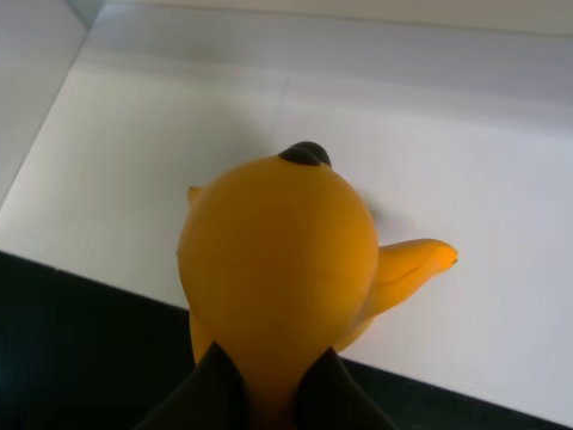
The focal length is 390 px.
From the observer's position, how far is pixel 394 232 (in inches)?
7.81

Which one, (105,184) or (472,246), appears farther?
(105,184)

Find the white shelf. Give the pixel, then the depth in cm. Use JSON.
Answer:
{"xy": [546, 239], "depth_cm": 19.0}

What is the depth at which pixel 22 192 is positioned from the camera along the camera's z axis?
23.2 cm

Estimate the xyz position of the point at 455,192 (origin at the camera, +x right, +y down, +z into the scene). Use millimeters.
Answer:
(84, -11, 202)

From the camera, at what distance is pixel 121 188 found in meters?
0.225

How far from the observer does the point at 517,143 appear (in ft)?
0.679

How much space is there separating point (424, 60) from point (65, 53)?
23.5 cm

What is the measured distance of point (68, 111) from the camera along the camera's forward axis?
250mm

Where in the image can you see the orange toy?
[277, 258]

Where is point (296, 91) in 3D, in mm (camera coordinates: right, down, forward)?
(6, -74, 233)

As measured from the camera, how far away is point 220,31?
25.6 centimetres

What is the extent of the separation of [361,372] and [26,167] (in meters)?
0.236

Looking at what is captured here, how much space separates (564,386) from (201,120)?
0.221 meters

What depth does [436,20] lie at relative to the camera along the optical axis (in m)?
0.233

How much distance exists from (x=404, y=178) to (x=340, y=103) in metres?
0.058

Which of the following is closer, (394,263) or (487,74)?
(394,263)

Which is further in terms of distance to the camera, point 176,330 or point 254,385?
point 176,330

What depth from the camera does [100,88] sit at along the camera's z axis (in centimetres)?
25.3
